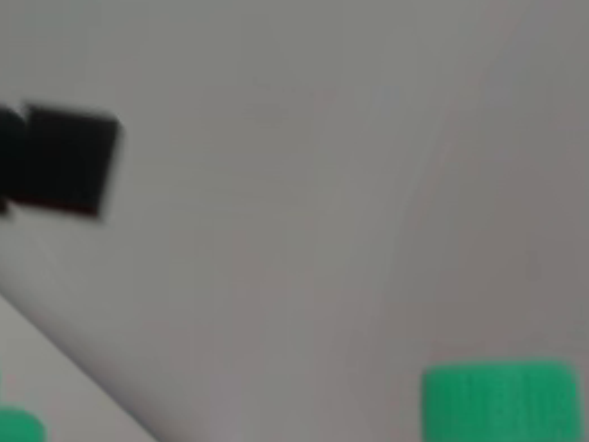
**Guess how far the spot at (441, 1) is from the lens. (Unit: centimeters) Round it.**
47 cm.

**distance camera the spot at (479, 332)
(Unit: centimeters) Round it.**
47 cm.

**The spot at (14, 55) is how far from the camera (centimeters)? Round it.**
67 cm.

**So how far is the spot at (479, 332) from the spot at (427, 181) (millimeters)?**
55 mm.

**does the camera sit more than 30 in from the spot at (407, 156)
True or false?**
False.

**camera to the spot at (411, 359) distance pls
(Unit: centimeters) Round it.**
49 cm.

